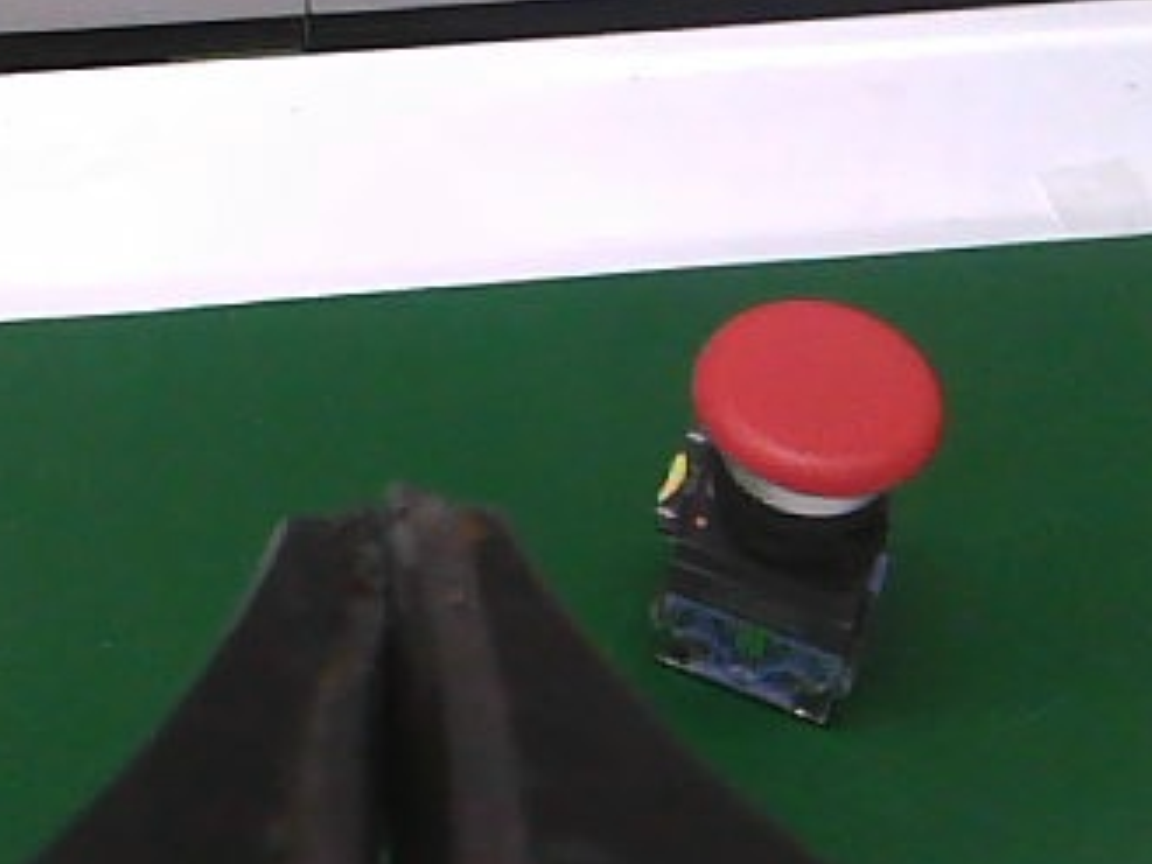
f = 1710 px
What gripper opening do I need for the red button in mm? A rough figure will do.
About 38 millimeters across.

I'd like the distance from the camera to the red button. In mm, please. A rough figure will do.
The camera is 273 millimeters from the red button.

